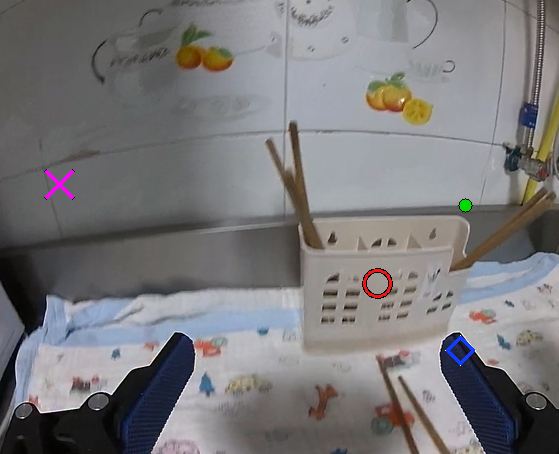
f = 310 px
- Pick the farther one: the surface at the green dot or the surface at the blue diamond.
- the surface at the green dot
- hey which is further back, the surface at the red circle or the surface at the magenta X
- the surface at the magenta X
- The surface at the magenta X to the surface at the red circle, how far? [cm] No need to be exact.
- roughly 42 centimetres
